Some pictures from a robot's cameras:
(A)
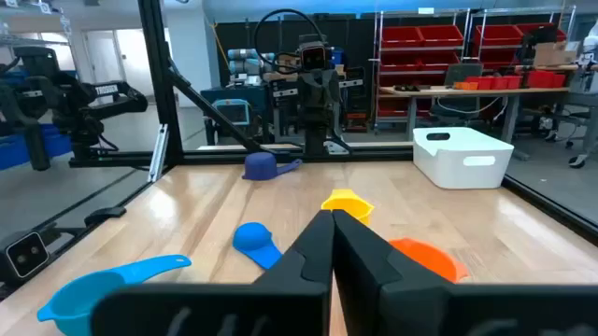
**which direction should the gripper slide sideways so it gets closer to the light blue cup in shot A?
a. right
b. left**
b. left

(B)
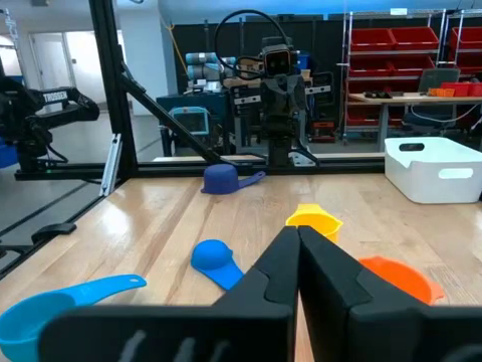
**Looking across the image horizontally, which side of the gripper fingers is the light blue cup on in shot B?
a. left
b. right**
a. left

